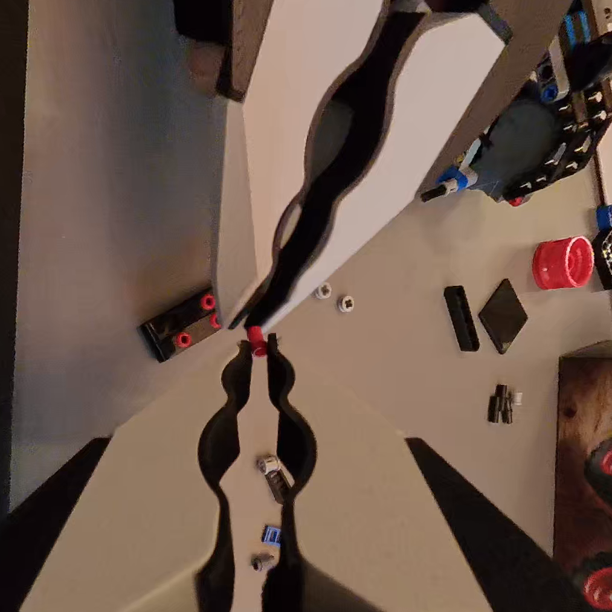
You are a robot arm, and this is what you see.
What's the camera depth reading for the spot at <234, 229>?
5.4 inches.
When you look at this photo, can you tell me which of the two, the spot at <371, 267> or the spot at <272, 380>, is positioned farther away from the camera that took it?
The spot at <371, 267>.
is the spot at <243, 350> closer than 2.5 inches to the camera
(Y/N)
N.
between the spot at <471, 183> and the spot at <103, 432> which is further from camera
The spot at <471, 183>.
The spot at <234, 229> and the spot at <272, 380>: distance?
1.7 inches.
